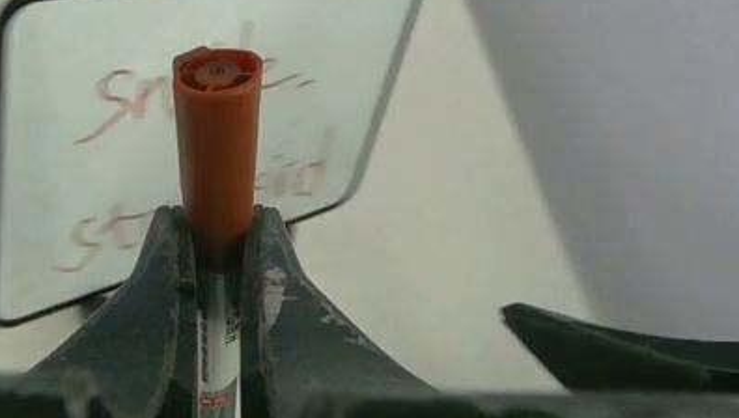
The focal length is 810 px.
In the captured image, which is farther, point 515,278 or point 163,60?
point 515,278

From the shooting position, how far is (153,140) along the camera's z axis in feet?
1.429

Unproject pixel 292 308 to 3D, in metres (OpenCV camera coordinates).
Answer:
(-0.009, 0.012, 0.096)

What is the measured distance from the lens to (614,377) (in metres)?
0.384

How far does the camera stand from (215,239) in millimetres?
123

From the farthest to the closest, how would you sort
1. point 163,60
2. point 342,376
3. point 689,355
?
point 163,60
point 689,355
point 342,376

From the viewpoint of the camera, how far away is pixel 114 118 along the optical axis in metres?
0.403

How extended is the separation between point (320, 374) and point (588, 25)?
0.848m

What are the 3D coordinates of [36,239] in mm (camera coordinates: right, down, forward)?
(-179, 17, 415)

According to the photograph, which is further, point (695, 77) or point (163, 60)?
point (695, 77)

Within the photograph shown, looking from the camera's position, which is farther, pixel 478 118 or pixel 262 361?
pixel 478 118

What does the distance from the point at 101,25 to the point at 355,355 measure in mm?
321

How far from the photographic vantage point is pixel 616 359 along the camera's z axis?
0.382 m

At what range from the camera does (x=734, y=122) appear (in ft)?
2.582

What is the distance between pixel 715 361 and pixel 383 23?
273 mm

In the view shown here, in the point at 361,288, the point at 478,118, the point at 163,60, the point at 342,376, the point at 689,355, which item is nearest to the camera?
the point at 342,376

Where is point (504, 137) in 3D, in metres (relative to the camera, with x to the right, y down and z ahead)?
(0.132, -0.074, 0.843)

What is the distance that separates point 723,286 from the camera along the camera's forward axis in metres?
0.817

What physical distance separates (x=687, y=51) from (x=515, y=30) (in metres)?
0.189

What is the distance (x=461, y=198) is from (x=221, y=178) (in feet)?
2.159

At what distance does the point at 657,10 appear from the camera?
0.816 m

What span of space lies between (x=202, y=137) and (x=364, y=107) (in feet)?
1.507

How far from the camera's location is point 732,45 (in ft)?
2.545
